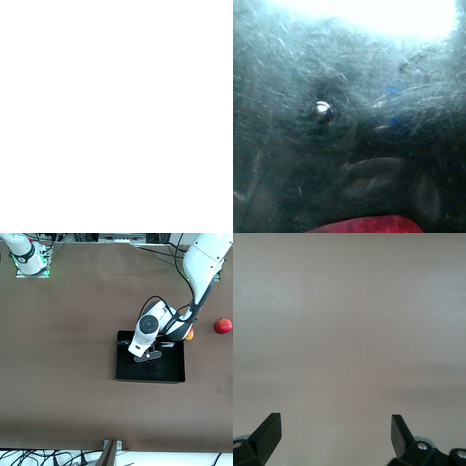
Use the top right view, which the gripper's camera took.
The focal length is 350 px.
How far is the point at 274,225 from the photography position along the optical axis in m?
0.161

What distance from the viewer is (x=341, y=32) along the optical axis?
0.482ft

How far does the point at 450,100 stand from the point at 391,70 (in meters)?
0.027

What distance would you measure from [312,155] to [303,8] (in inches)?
2.36

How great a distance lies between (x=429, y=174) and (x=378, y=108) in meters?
0.036

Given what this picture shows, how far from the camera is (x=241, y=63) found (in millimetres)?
155

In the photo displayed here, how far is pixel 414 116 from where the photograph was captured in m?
0.146

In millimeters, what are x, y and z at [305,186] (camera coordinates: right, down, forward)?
(-19, 31, 157)

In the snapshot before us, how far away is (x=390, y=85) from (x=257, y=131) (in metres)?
0.060

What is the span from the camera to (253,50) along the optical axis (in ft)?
0.502

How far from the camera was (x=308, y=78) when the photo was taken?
0.496 feet

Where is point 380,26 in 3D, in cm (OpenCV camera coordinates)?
(1.3, -3.6, 14.4)

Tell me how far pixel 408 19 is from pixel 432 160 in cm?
5.9

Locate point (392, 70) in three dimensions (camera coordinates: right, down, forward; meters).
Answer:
(0.018, -0.019, 0.146)

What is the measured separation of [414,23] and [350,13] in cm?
2.6

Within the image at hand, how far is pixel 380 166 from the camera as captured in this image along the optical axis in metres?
0.151

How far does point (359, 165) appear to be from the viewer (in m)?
0.152

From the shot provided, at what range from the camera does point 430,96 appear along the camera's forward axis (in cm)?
14.4
